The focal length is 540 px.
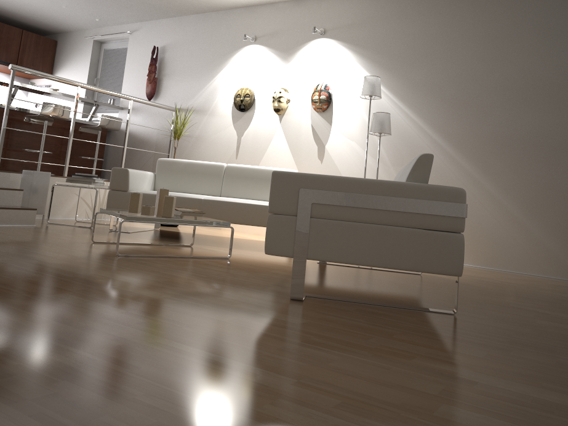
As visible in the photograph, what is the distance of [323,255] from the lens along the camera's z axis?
8.27ft

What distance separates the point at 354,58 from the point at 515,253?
8.29 feet

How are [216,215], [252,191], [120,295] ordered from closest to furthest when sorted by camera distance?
[120,295] < [216,215] < [252,191]

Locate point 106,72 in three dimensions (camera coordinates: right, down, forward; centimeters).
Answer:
(-277, -216, 816)

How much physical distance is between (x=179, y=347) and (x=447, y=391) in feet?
2.44

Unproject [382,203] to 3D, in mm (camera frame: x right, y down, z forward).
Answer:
(447, -45, 2478)

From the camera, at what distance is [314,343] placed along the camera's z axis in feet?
6.06

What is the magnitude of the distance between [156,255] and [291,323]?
170 centimetres

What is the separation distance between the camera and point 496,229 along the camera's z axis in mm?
4905

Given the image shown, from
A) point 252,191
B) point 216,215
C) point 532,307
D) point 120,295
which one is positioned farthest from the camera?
point 252,191

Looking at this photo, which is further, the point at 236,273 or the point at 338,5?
the point at 338,5

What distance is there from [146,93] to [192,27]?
1.14 metres

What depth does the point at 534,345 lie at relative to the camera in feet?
6.96

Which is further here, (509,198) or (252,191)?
(252,191)

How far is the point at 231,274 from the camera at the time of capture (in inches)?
123

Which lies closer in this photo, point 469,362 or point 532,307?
point 469,362

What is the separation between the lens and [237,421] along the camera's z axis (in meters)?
1.18

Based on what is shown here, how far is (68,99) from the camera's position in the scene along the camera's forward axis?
7136mm

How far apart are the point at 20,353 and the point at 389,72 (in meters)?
4.74

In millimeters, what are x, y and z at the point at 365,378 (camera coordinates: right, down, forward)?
(218, 434, 1535)

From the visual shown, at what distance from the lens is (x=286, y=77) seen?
6.17 metres

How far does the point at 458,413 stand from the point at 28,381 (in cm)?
98

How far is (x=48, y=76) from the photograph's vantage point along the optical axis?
5.50 metres
